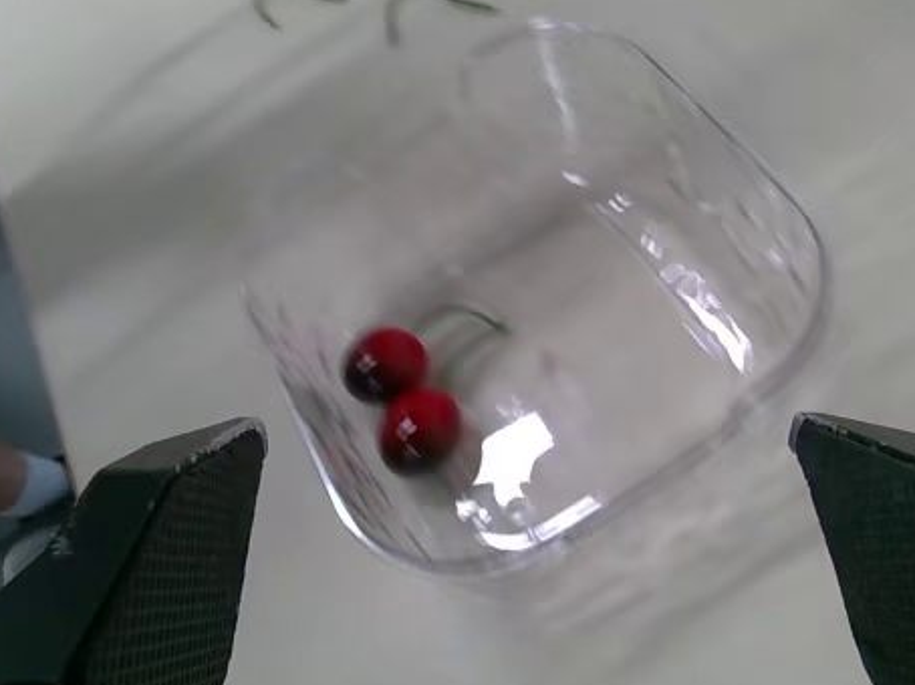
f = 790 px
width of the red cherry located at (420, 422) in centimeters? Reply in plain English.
I'd say 2.6 cm.
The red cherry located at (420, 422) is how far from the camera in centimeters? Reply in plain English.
Maybe 26.1 cm.
